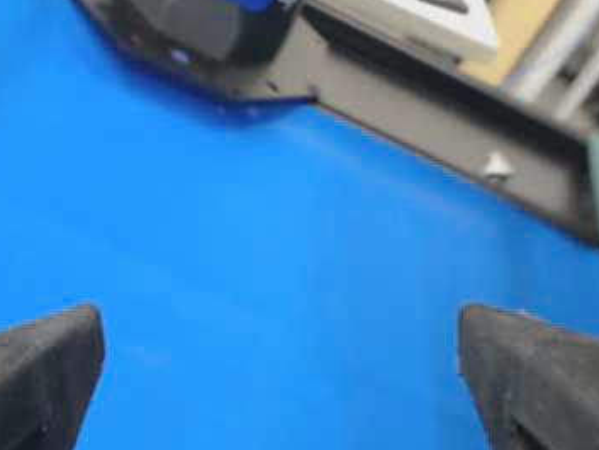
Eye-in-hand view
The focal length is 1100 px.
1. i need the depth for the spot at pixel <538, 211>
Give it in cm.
Around 85.5 cm
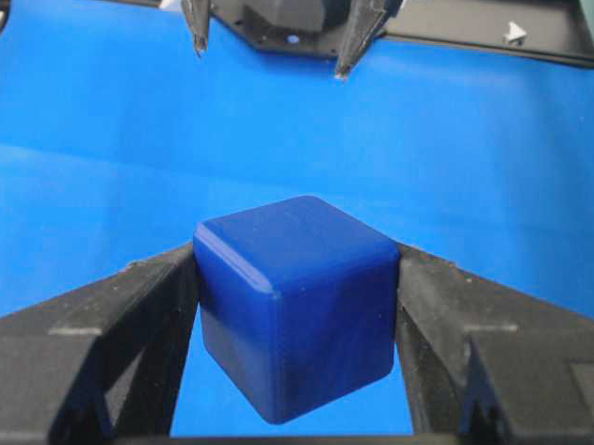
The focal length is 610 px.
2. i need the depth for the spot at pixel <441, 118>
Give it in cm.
Around 63.0 cm
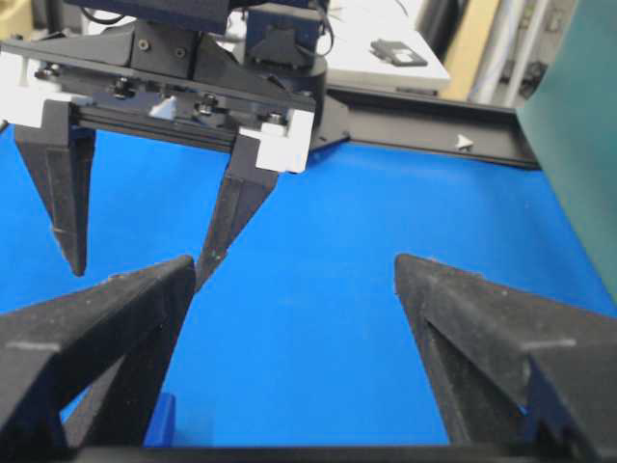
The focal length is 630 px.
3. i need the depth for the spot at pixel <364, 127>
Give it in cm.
Around 83.8 cm
